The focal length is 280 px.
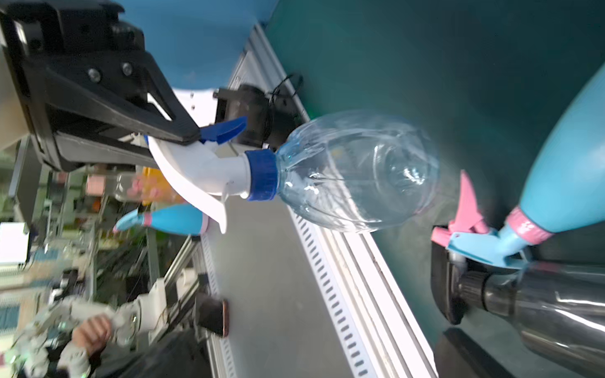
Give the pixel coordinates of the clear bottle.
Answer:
(354, 173)

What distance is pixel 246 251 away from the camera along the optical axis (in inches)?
24.67

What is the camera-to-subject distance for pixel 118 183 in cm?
75.9

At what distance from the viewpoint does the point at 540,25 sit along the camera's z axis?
0.26 meters

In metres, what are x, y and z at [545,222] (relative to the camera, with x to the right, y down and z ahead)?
(0.198, 0.026, 0.221)

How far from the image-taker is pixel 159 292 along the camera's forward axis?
989mm

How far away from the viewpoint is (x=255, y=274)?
0.59 meters

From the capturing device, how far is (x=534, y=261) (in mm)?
230

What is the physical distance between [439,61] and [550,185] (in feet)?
0.61

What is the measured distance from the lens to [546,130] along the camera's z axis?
0.824 feet

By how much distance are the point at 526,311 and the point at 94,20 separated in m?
0.34

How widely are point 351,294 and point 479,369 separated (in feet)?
1.14

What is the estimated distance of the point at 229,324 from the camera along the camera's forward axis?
26.08 inches

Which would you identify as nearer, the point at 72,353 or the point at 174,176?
the point at 174,176

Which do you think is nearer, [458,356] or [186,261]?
[458,356]

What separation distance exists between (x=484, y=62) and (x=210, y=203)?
0.31 metres

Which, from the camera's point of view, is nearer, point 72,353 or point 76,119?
point 76,119

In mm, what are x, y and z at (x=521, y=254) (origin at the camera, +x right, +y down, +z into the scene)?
(203, 57, 252)
